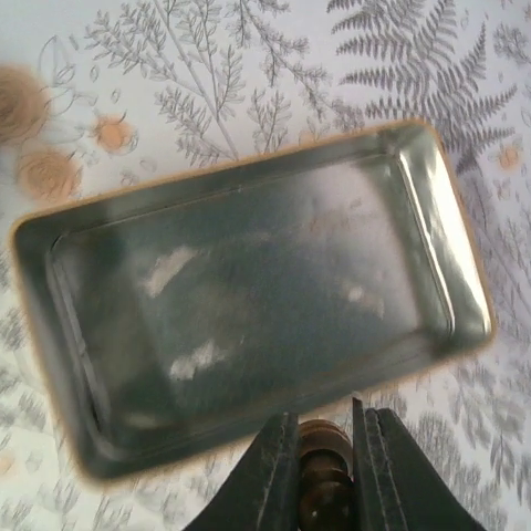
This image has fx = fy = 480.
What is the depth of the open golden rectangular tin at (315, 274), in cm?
23.3
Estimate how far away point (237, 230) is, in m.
0.25
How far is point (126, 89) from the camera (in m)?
0.25
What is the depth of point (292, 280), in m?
0.26
